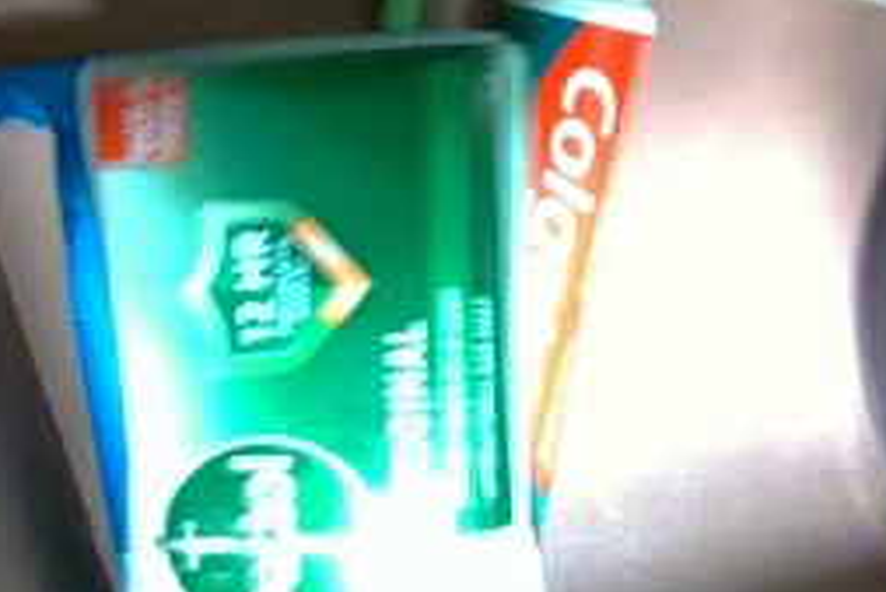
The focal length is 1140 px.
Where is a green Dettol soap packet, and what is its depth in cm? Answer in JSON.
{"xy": [306, 166], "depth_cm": 13.3}
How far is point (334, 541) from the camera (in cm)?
14.0
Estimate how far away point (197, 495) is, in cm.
14.0
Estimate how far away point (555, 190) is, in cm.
17.0
